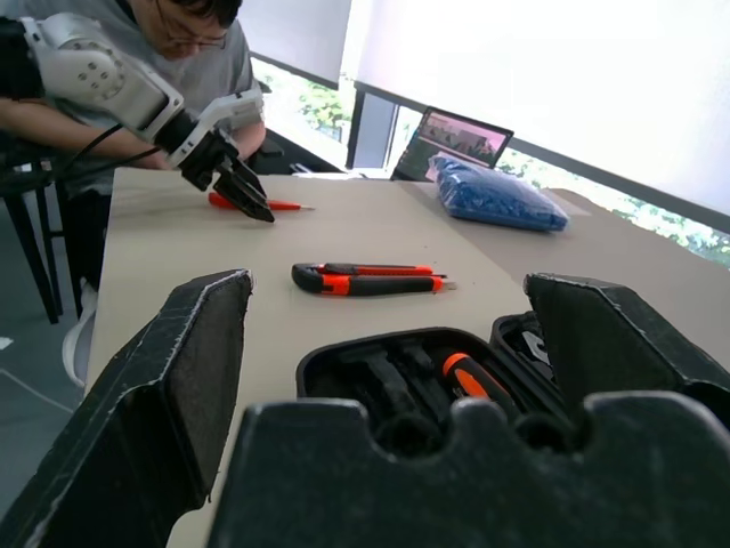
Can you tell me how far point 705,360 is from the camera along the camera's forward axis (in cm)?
6.0

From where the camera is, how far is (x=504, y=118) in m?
1.135

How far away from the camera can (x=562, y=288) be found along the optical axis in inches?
3.40

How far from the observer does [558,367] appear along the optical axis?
90mm

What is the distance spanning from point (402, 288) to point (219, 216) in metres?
0.213

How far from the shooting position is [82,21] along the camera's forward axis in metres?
0.373

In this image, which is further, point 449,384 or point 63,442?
point 449,384

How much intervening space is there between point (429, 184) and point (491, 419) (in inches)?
27.64

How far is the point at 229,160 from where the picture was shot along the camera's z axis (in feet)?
1.502

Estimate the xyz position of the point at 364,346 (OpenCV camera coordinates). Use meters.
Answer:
(0.002, 0.048, 0.287)

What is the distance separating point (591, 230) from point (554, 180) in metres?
0.389

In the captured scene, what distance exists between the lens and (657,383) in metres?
0.061

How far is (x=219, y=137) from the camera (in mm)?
446

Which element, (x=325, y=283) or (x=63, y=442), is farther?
(x=325, y=283)

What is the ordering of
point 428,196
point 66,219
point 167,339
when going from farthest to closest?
point 66,219, point 428,196, point 167,339

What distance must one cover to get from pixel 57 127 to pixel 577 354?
36.21 inches

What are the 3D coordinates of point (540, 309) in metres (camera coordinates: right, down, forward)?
(0.039, 0.008, 0.098)

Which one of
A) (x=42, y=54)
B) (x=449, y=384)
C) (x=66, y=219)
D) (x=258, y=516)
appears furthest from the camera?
(x=66, y=219)

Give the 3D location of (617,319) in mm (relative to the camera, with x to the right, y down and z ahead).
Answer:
(39, 7, 69)

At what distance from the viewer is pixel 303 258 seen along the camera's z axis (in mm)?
431

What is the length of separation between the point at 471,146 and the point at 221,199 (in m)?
0.697

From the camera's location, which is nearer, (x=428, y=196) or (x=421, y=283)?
(x=421, y=283)

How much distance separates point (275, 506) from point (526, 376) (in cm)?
27.4
